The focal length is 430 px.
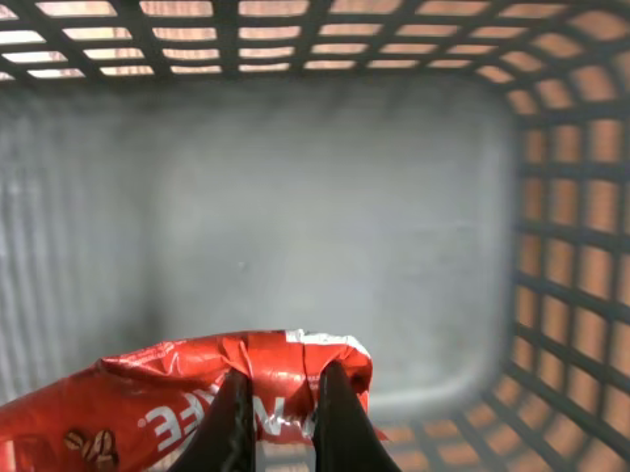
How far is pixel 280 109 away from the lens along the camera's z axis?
9.99 inches

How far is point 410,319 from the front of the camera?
0.29 meters

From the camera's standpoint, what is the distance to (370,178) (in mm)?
271

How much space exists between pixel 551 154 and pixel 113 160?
0.839 feet

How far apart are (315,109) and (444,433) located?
222mm

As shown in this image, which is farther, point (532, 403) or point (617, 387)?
point (532, 403)

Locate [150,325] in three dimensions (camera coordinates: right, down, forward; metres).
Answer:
(-0.105, 0.057, 0.264)

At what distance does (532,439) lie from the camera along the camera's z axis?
0.26 metres

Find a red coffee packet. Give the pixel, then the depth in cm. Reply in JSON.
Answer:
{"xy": [131, 407], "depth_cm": 9.2}

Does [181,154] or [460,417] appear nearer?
[181,154]

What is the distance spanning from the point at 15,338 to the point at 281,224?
7.13 inches

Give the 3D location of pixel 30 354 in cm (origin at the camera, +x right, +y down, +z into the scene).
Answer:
(-17.9, 7.5, 25.6)

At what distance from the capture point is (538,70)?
23.3 cm

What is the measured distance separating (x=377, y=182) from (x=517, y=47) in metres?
0.10

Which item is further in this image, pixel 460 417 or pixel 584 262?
pixel 460 417

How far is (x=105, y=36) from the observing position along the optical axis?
0.18 m

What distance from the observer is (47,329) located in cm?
25.5

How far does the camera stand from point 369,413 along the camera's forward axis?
291 mm
